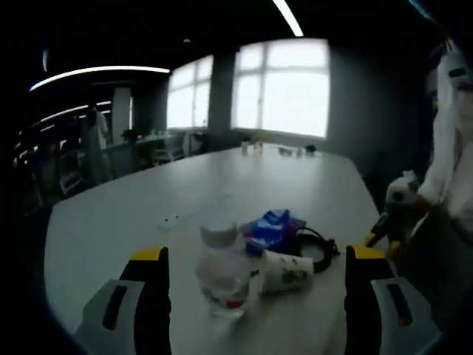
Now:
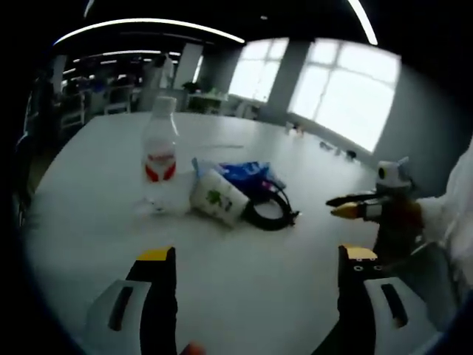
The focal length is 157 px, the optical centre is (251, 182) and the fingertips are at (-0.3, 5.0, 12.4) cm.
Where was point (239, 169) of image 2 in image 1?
[270, 231]
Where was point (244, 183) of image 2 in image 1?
[282, 242]
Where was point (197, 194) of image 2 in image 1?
[270, 283]
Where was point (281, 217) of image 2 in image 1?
[324, 252]
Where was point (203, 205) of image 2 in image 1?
[279, 288]
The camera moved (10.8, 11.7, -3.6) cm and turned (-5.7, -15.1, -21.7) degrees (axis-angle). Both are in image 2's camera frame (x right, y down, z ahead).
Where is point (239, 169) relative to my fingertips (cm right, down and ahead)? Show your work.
Match in image 1: (270, 231)
Lens distortion: small
Without the rotation = (270, 231) rotated by (5.7, 15.1, 21.7) degrees = (294, 228)
Shift in y = 228 - 169 = 59 px
Pixels from centre = 228 - 182 = 46 px
Depth = (focal length * move down - pixels from centre * move ahead) / shift = (157 * 11.7 - 46 * (-3.6)) / 59 = (1836.9 - (-165.6)) / 59 = 2002.5 / 59 = 33.9 cm
Right of the camera ~ -2.8 cm
Down from the camera ~ -2.7 cm
Offset = (right, down, depth) - fingertips = (-2.8, -2.7, 33.9) - (-0.3, 5.0, 12.4) = (-2.5, -7.7, 21.5) cm
Would closing now pinch that exact spot? no
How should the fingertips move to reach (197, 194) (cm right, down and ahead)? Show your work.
Match in image 1: (270, 283)
Lens distortion: too large to triangulate
Estimated depth ~ 23.1 cm
Right of the camera ~ -8.3 cm
Down from the camera ~ 1.8 cm
Offset = (right, down, depth) - fingertips = (-8.3, 1.8, 23.1) - (-0.3, 5.0, 12.4) = (-8.0, -3.2, 10.7) cm
Would closing now pinch that exact spot? no
